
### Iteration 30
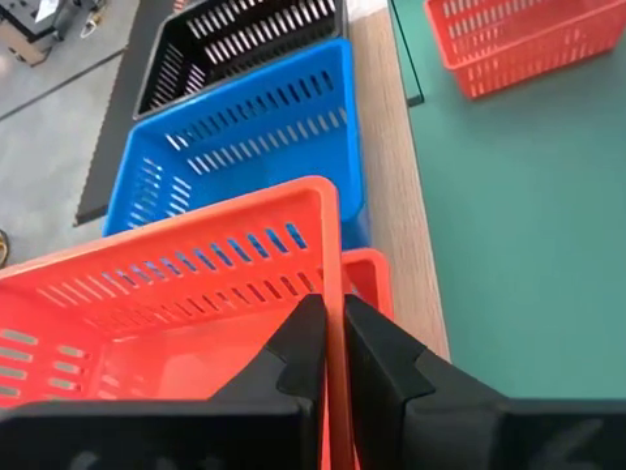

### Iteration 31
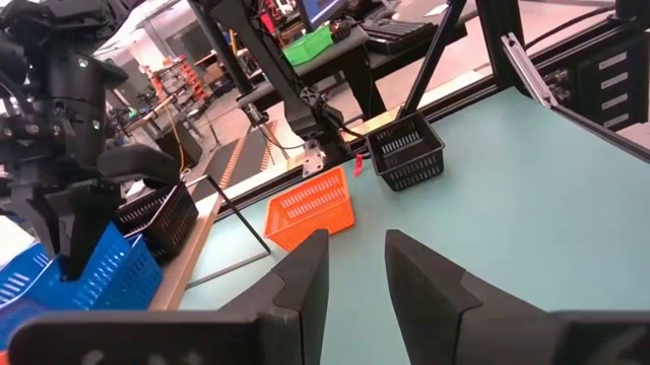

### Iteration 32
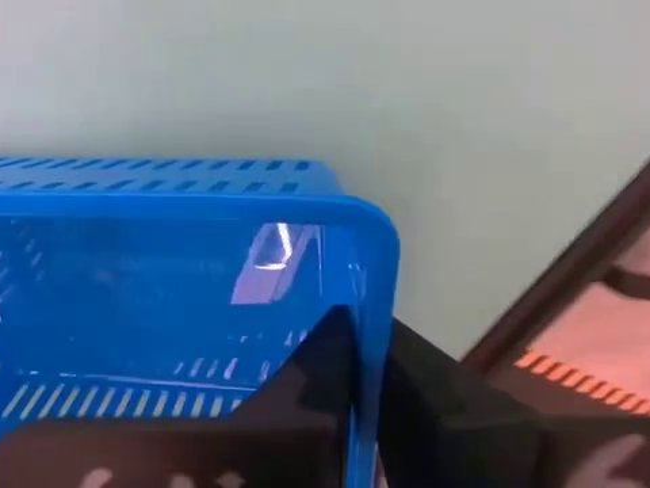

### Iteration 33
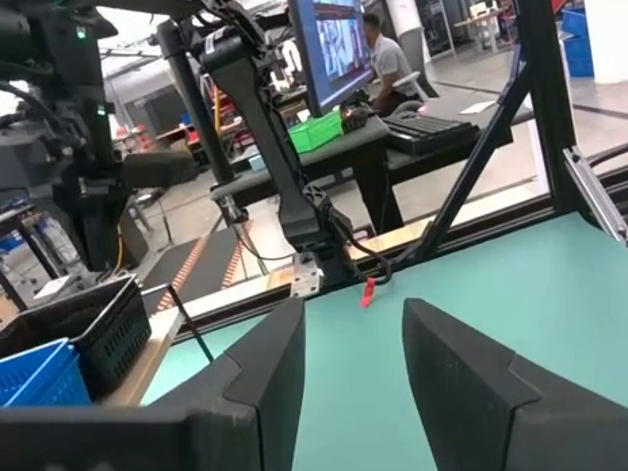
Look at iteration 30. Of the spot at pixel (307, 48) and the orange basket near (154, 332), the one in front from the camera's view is the orange basket near (154, 332).
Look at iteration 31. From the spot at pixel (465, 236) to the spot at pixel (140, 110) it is 417.4 cm.
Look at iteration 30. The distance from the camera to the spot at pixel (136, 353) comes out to 18.9 cm.
